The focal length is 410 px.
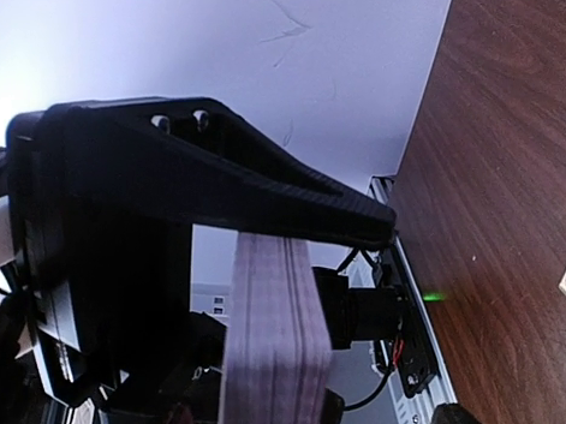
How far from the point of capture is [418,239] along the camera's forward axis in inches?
17.44

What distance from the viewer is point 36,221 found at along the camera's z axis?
9.5 cm

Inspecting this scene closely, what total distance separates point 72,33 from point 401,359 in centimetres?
56.6

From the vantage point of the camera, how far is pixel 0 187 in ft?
0.39

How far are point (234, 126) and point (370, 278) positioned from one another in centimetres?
49.3

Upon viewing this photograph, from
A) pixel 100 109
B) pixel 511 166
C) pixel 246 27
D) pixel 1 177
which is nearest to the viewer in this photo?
pixel 100 109

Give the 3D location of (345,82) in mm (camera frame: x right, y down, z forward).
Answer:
(78, -165, 495)

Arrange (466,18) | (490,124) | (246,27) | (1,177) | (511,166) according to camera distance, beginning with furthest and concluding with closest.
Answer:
(246,27) > (466,18) > (490,124) > (511,166) > (1,177)

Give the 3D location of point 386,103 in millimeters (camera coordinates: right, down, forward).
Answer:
(136, -144, 517)

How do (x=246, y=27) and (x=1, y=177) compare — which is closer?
(x=1, y=177)

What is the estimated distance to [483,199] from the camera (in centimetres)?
32.3

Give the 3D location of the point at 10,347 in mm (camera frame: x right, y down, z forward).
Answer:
(-60, 29, 72)

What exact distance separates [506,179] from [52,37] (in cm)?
53.9

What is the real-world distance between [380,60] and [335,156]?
15.4 cm

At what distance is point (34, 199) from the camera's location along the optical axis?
3.72 inches

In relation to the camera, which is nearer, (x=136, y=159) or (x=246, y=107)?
(x=136, y=159)

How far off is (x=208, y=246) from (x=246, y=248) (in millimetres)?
581

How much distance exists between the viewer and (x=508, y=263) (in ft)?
0.92

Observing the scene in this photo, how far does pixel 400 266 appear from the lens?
1.571 ft

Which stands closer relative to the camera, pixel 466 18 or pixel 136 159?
pixel 136 159

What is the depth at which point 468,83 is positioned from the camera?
351 millimetres

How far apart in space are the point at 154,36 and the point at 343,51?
9.13 inches

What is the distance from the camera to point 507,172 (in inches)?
11.39
